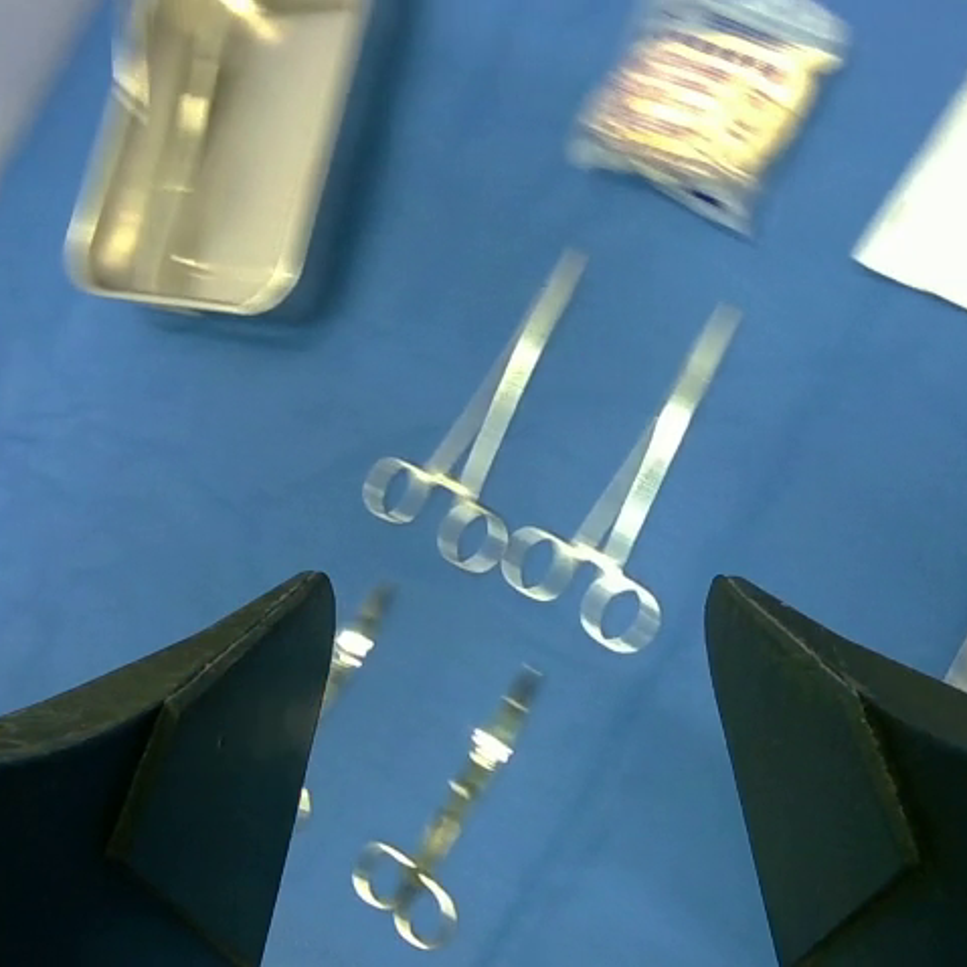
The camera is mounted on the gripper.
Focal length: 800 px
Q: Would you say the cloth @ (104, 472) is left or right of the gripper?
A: left
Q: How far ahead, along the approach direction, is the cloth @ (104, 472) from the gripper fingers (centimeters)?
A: around 22.8 centimeters
